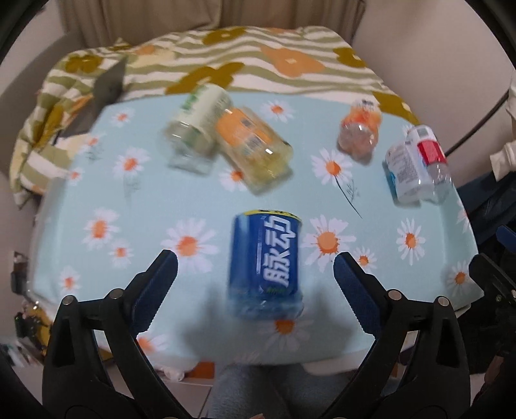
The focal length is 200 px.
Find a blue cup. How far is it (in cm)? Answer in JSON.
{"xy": [266, 262], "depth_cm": 13.9}
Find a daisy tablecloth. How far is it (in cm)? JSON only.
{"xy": [193, 199], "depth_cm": 22.6}
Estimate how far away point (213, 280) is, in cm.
18.7
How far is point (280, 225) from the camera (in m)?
0.15
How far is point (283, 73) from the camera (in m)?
0.67
